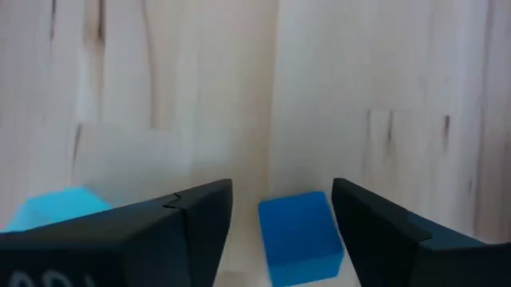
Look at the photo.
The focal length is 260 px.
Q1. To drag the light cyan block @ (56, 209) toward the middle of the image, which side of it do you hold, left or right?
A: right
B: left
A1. A: right

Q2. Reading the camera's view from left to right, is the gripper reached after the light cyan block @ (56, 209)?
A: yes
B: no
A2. A: yes

